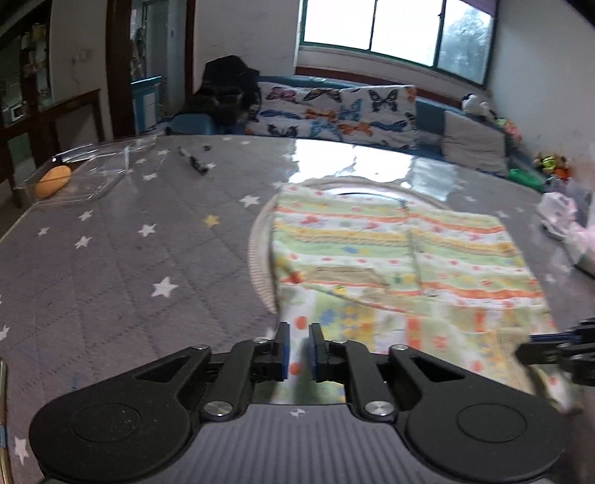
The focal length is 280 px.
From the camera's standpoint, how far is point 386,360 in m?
0.09

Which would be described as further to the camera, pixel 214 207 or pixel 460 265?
pixel 214 207

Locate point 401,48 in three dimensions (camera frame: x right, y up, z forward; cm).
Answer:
(105.6, 219.9, 205.7)

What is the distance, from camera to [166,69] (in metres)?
3.01

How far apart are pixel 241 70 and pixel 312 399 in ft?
6.48

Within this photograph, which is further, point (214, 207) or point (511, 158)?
point (511, 158)

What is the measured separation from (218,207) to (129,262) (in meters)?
0.13

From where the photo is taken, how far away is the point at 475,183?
0.50 m

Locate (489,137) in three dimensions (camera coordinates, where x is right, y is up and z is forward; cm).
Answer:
(155.5, 101.1, 166.2)

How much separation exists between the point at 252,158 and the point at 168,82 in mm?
4106

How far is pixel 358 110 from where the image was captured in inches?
65.57

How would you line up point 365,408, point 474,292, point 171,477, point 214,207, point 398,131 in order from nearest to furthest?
point 171,477 → point 365,408 → point 474,292 → point 214,207 → point 398,131

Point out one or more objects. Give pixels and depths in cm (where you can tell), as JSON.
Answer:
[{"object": "bench", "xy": [112, 261], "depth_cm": 23.2}, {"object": "clear tray", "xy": [86, 175]}, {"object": "orange fruit", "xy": [52, 177]}]

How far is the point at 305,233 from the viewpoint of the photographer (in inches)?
11.55

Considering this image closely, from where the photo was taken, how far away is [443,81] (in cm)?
210.6

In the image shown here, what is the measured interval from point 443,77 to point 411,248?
2958 mm

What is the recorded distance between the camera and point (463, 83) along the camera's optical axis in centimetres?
210.1

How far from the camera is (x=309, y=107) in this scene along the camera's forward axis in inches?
65.11
